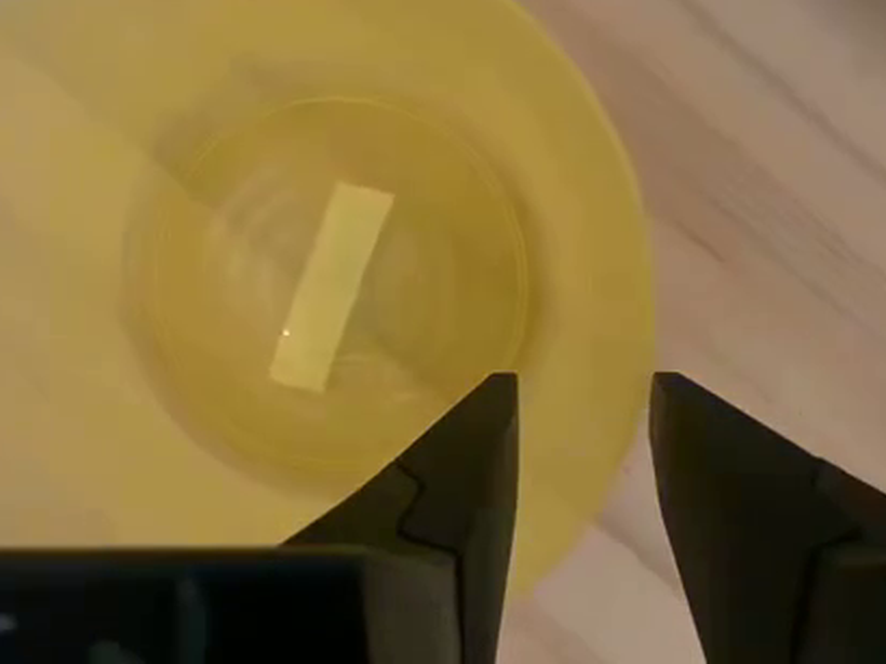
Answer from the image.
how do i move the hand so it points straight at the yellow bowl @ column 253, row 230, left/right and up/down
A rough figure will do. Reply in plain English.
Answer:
The sideways and vertical offset from the gripper's axis to the yellow bowl @ column 253, row 230 is 0.07 metres left and 0.01 metres up.
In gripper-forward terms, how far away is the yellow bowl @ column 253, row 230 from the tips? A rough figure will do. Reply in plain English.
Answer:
The approach-axis offset between the TCP and the yellow bowl @ column 253, row 230 is 0.05 metres.
